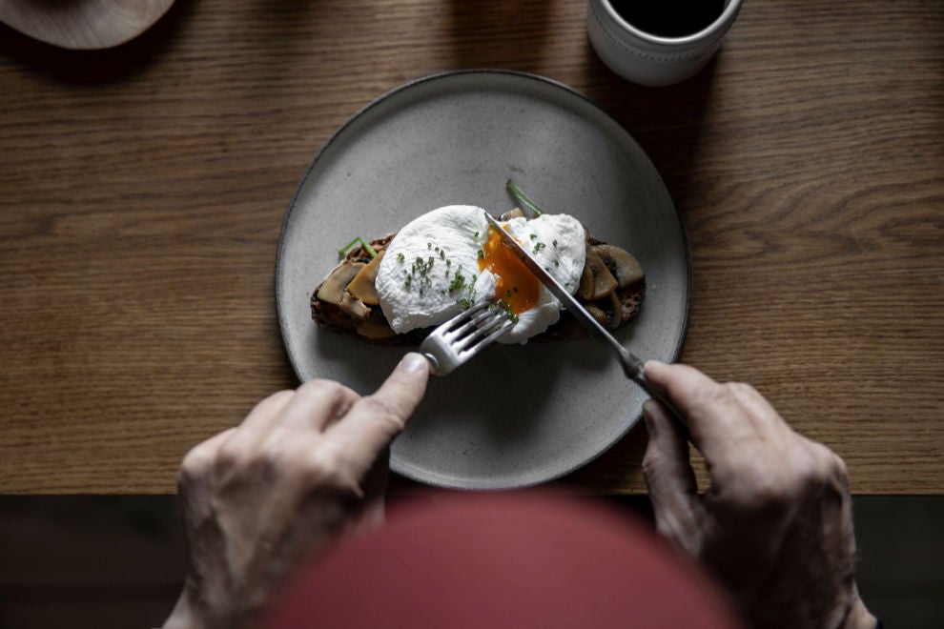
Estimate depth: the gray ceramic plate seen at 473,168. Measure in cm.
72.0 cm
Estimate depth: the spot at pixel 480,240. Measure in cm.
69.2 cm
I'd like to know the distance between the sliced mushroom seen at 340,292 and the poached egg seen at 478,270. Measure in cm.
8.9 cm
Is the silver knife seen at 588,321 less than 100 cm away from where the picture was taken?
yes
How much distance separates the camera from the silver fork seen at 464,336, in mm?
670 mm
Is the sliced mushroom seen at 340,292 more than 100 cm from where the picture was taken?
no
